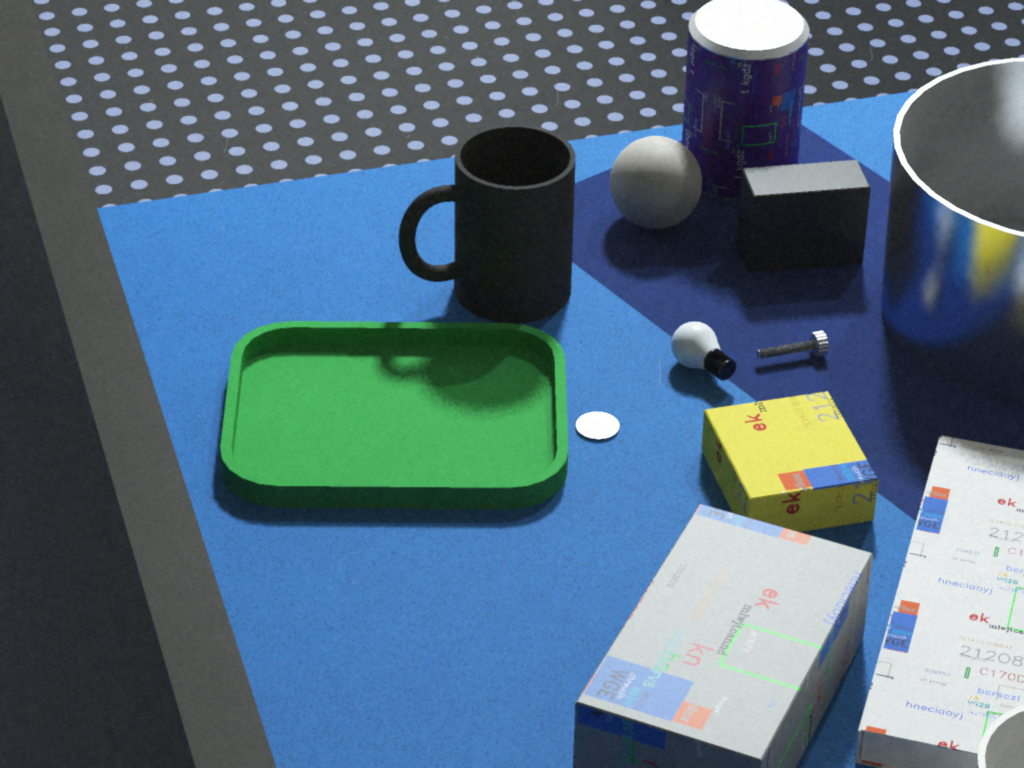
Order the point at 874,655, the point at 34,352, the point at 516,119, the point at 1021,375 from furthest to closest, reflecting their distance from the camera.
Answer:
the point at 516,119
the point at 1021,375
the point at 874,655
the point at 34,352

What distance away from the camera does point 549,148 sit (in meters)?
1.73

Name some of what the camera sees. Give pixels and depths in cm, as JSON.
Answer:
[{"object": "box", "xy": [803, 216], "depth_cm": 175.5}, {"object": "mug", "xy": [505, 224], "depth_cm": 168.8}]

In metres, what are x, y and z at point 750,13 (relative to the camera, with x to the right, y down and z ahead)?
(0.147, -0.228, 1.806)

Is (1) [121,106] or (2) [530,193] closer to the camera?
(2) [530,193]

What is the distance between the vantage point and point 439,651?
1500mm

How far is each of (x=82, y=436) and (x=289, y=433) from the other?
2.365 feet

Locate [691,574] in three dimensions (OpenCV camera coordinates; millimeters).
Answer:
(89, 95, 1462)

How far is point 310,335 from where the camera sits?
170.1cm

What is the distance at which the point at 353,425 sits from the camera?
64.72 inches

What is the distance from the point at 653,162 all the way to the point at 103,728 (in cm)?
83.2

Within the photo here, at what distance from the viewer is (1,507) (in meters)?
1.39

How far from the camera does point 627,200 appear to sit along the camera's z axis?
1.78 meters

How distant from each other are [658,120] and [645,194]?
146.4 cm

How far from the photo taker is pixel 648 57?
10.941 feet

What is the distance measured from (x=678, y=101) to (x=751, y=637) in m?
1.89

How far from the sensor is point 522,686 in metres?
1.48

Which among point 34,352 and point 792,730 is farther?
point 792,730
